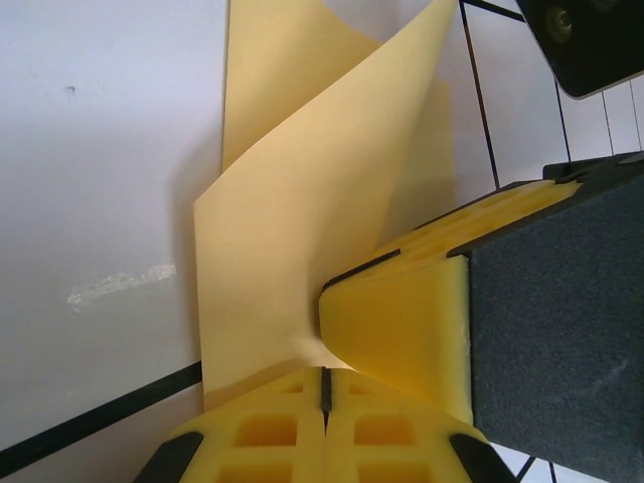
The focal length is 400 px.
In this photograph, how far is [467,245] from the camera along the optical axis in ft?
0.250

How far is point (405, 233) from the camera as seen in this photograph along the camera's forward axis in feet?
0.410

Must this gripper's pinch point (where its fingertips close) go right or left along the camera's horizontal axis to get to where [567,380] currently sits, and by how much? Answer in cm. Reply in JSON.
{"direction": "right", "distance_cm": 4.4}

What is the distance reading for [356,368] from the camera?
0.091 meters

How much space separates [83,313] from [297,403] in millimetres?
41

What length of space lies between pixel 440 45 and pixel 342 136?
0.236 ft

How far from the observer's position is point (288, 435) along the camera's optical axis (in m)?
0.073

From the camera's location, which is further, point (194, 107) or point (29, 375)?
point (194, 107)

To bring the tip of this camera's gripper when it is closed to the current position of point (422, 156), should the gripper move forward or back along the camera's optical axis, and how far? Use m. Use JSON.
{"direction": "forward", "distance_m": 0.045}

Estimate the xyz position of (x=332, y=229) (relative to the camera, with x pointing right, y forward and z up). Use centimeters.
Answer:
(0.3, 10.7, 0.4)

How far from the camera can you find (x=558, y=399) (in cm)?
7.3

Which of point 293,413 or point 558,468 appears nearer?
point 293,413

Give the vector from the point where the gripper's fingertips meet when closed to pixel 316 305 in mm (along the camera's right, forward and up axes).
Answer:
(-2, 8, 18)

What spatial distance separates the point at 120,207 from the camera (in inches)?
2.92

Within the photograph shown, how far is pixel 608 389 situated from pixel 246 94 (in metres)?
0.096

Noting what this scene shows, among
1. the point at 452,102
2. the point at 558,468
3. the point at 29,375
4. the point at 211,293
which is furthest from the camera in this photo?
the point at 558,468

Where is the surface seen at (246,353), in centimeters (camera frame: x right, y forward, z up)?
(-1.6, 8.8, -2.4)

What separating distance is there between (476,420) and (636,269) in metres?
0.039

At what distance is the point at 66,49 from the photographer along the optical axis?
7.0cm

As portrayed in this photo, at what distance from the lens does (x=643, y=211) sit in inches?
2.68

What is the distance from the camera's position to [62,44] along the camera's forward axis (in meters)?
0.070

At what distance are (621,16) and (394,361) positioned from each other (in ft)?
0.307

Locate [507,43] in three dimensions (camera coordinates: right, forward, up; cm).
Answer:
(9.2, 19.4, 9.8)

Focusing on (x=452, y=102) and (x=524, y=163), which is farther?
(x=524, y=163)

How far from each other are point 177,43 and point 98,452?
0.081 metres

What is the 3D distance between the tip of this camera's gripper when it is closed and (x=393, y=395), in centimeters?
2.2

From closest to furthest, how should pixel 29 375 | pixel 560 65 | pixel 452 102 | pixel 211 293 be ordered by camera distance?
pixel 29 375 → pixel 211 293 → pixel 560 65 → pixel 452 102
